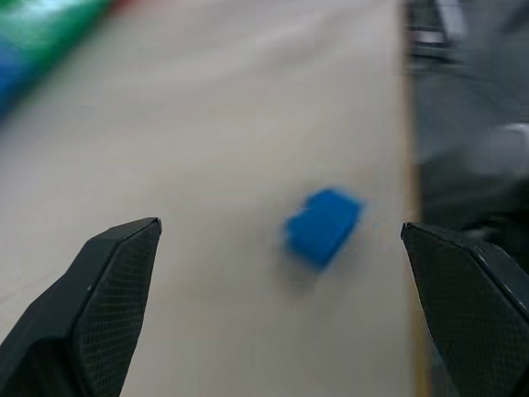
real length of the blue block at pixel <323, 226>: 0.035 m
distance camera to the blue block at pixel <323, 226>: 0.154 m
